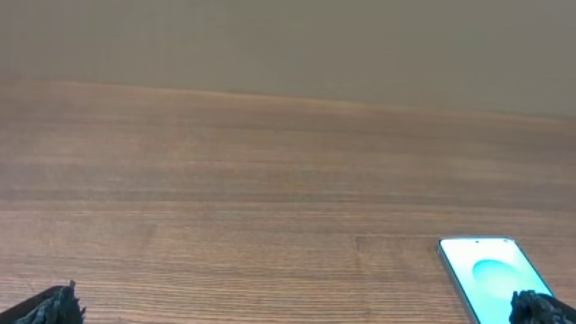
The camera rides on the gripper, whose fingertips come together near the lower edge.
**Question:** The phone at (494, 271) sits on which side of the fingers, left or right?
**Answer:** Horizontally, the phone at (494, 271) is offset from the gripper to the right.

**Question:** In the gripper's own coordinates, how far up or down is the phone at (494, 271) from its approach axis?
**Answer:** In gripper coordinates, the vertical correction needed to align with the phone at (494, 271) is 16.9 cm down.

